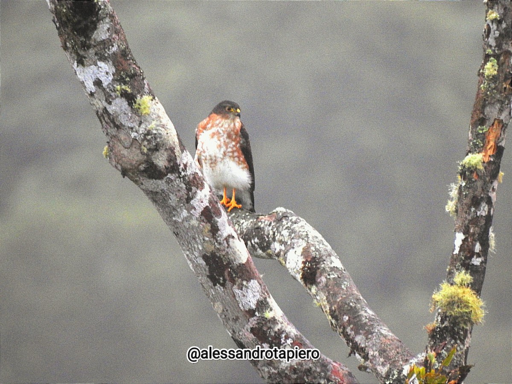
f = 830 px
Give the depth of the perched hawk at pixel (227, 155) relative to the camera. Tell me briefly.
62.9 in from the camera.

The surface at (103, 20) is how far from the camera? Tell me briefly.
Somewhere near 33.2 in.

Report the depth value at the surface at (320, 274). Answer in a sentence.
I'd estimate 43.8 in.

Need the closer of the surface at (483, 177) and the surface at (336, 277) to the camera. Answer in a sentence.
The surface at (483, 177) is in front.

